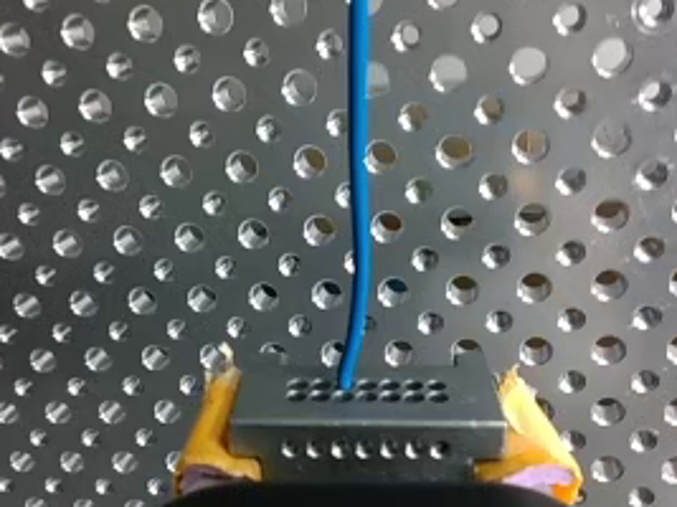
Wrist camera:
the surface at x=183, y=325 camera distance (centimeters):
24.4
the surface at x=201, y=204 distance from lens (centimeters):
22.6
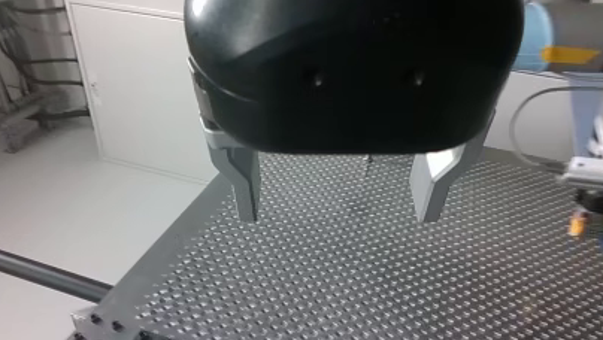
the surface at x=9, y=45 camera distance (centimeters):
205.0
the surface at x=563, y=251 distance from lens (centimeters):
71.6
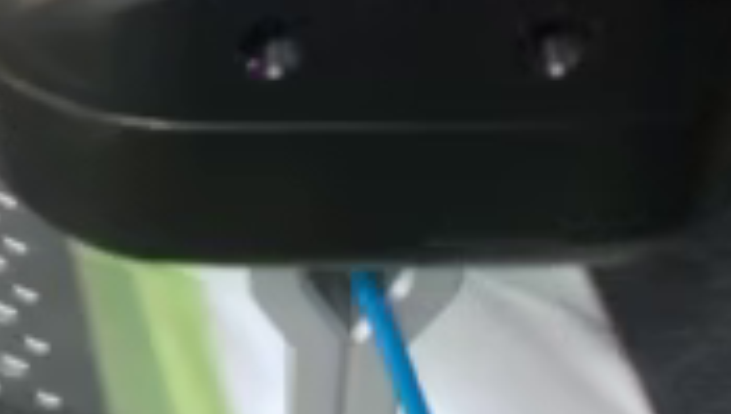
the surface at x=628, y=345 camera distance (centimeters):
70.5
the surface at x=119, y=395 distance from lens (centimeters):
37.2
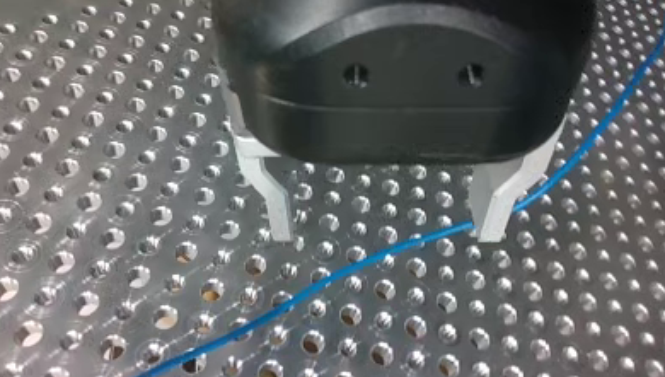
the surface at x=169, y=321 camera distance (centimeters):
19.6
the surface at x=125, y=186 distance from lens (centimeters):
22.4
